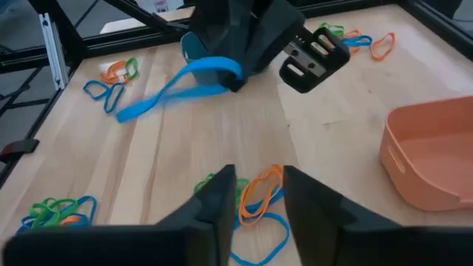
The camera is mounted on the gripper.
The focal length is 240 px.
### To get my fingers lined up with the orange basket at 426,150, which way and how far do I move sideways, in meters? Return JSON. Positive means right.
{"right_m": 0.209}

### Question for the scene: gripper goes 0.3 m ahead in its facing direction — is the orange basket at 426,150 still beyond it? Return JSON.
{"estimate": false}

